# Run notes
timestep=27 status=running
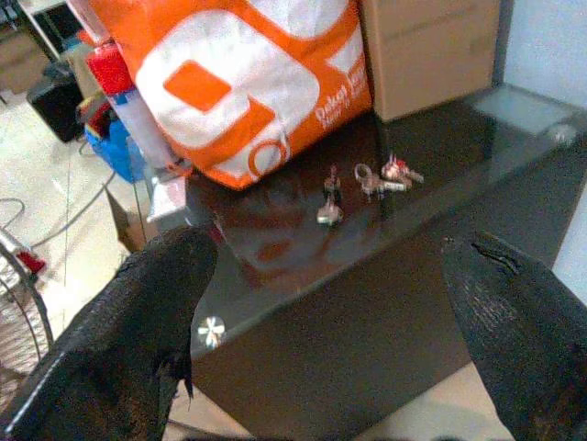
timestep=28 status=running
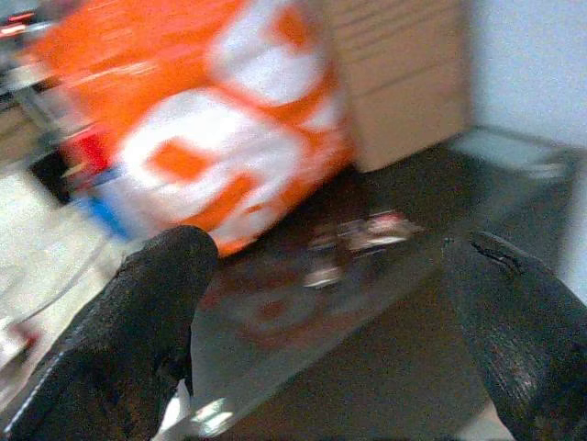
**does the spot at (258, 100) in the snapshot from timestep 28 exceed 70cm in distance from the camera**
no

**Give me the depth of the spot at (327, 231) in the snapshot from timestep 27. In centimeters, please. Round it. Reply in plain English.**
That's 44cm.

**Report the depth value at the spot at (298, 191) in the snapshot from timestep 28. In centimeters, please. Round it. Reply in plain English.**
Close to 52cm.

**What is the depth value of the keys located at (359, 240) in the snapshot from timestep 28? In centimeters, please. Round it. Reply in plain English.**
Depth: 46cm.

